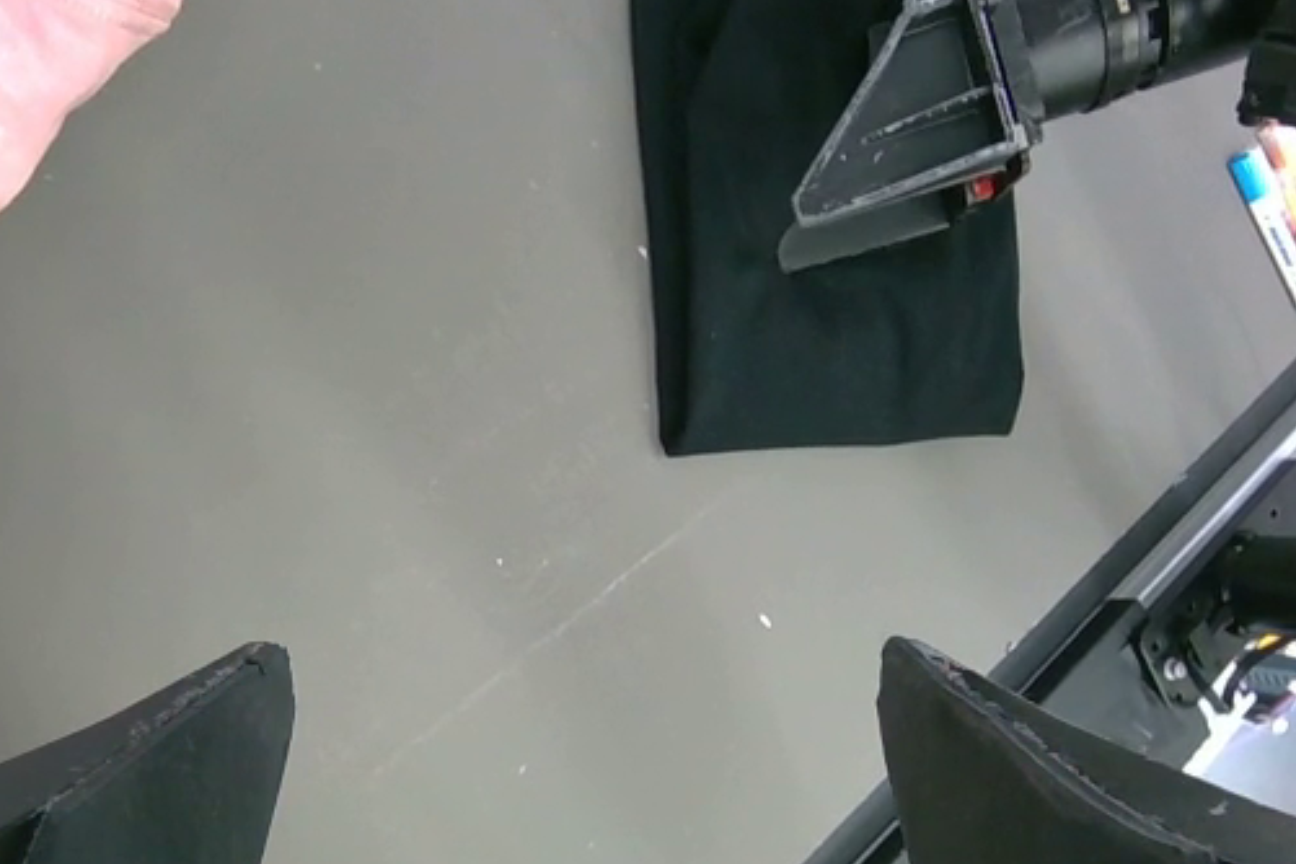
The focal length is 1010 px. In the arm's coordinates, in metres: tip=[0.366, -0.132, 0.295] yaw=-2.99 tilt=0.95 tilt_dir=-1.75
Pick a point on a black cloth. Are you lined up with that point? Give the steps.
Black cloth: pixel (885, 347)
Going straight down, the gripper lands at: (302, 594)
Gap right in the image: about 0.282 m
Gap up in the image: about 0.118 m
Image right, in the arm's axes = (cos(yaw), sin(yaw)) = (cos(-2.99), sin(-2.99)) = (-0.989, -0.151)
Image up, in the arm's axes = (-sin(yaw), cos(yaw)) = (0.151, -0.989)
Move = gap right * image right + gap up * image up = 0.282 * (-0.989, -0.151) + 0.118 * (0.151, -0.989) = (-0.261, -0.159) m
Target = tip + move = (0.366, -0.132) + (-0.261, -0.159) = (0.105, -0.291) m
Length of the move = sqrt((-0.261)^2 + (-0.159)^2) = 0.306 m
Lined up (within 0.02 m)? 0.306 >= 0.02, so no
